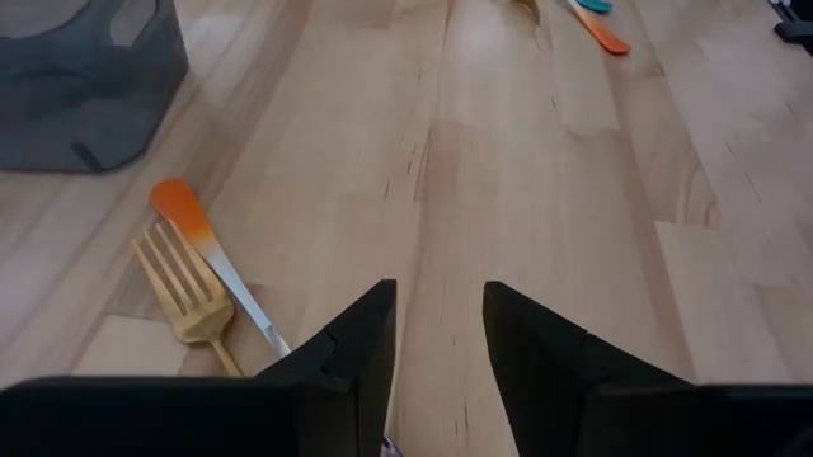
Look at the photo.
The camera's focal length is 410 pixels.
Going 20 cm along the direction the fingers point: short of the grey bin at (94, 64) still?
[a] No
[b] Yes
a
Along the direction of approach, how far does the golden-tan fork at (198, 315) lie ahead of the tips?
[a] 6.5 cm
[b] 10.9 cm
a
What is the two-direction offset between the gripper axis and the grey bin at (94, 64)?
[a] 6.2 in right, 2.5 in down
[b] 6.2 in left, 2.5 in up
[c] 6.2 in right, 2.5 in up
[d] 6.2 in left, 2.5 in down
b
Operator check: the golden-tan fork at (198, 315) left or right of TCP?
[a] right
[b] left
b
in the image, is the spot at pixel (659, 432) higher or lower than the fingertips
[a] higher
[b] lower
b
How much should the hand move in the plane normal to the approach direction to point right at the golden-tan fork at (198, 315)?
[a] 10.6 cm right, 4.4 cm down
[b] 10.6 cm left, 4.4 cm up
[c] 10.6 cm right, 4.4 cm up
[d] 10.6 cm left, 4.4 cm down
d
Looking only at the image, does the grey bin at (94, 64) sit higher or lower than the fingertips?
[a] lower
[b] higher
b
